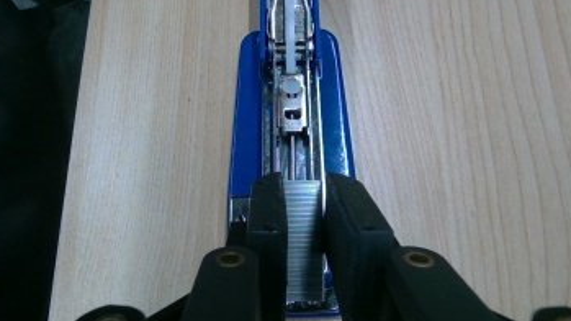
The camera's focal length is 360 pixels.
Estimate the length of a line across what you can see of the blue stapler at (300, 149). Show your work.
True size: about 5.3 cm
Opposite edges: (233, 144), (351, 153)
Size in the image = sqrt((351 - 233)^2 + (153 - 144)^2) = 118 px
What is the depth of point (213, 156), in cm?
17.1
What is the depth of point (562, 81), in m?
0.175
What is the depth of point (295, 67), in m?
0.147
